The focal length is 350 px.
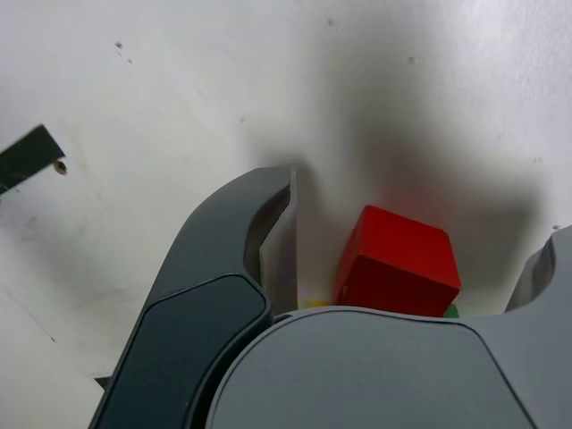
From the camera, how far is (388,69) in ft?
0.417

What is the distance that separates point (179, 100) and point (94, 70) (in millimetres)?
45

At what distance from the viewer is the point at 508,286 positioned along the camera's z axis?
15.6 cm

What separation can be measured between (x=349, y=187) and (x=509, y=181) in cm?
6.2

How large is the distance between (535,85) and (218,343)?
0.423ft

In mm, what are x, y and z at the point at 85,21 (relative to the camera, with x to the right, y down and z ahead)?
(-87, -85, 152)

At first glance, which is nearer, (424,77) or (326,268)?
(424,77)

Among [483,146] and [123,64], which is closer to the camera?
[483,146]

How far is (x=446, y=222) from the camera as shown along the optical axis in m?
0.149

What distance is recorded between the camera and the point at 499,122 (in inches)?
4.92

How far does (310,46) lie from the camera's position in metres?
0.131

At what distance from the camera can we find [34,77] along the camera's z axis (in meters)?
0.176

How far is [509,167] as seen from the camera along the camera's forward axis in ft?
0.430

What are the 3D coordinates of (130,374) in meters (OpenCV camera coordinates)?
(-0.027, 0.028, 0.061)

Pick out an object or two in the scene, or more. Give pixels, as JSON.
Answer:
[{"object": "red cube", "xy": [398, 261]}]

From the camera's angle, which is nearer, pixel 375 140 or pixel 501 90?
pixel 501 90

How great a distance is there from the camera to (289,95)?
0.142m

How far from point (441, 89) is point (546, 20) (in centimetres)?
3.4
